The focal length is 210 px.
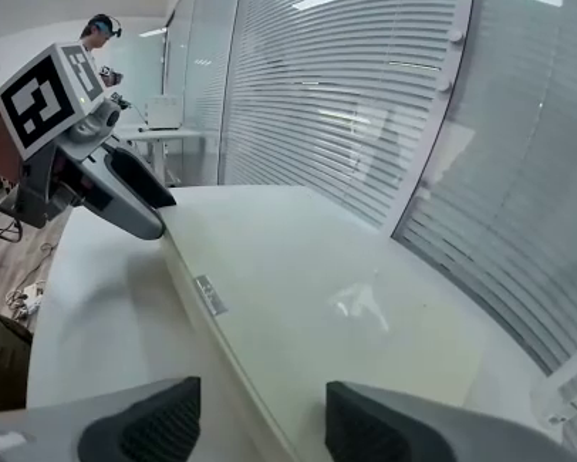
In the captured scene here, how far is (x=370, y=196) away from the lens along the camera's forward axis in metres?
0.54

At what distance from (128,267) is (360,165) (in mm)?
548

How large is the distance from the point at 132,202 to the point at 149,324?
0.389 ft

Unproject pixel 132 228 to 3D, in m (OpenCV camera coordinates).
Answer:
(-0.152, -0.009, 0.181)

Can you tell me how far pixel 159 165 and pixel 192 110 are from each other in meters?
0.56

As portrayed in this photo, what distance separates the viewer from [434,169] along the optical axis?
0.41m

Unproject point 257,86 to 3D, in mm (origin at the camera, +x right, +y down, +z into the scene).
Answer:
(-112, -628, 865)

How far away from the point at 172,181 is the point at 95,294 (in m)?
2.85

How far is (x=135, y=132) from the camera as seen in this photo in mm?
1337

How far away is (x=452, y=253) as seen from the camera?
390 millimetres

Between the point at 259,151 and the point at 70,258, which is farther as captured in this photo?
the point at 259,151

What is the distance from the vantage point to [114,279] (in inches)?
7.49

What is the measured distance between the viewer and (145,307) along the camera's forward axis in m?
0.17

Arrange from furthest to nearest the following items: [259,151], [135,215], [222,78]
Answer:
[222,78], [259,151], [135,215]

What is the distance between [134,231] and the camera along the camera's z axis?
183mm

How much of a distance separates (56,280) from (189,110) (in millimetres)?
2003

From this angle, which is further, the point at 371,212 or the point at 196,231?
the point at 371,212

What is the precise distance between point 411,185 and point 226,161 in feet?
3.37

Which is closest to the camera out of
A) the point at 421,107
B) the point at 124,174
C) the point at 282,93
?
the point at 124,174

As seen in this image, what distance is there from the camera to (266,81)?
2.670 feet

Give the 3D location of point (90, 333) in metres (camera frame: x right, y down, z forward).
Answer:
(-0.176, 0.084, 0.127)

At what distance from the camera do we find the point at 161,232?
0.649 ft
